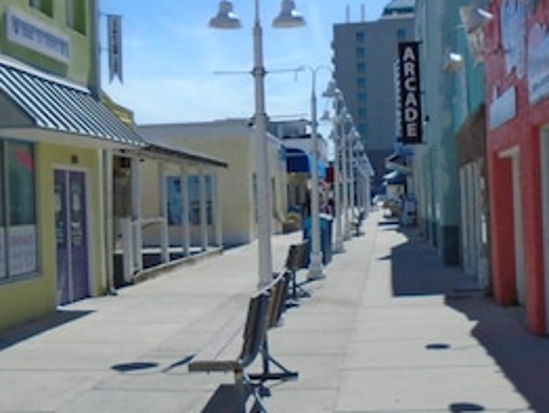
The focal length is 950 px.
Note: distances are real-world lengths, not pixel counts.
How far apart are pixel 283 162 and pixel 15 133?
28.2m

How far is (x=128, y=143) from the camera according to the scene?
1471cm

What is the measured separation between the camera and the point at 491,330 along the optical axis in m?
11.2

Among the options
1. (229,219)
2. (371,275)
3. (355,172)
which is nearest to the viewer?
(371,275)

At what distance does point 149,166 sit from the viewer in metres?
30.4

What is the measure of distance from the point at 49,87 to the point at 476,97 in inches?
320

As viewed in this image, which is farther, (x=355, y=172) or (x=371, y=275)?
(x=355, y=172)

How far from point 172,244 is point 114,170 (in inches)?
440

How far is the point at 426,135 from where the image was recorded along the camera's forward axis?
85.8ft

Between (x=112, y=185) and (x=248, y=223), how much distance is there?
1485cm

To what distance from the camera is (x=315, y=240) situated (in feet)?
64.2

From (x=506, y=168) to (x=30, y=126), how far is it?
260 inches

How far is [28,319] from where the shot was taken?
13.0 meters

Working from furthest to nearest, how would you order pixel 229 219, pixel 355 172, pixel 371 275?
pixel 355 172
pixel 229 219
pixel 371 275

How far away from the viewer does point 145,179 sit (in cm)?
3046

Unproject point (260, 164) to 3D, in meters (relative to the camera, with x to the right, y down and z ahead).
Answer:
(-0.17, -0.53, 11.98)

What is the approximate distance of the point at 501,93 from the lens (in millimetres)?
12365

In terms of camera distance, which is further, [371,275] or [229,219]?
[229,219]

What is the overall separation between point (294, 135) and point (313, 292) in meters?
36.8

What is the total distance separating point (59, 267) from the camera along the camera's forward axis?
14.7 meters

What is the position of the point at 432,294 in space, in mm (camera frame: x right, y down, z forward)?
(2550, 1420, 15312)

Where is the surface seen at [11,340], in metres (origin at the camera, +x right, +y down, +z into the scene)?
(-3.14, 1.60, 11.34)
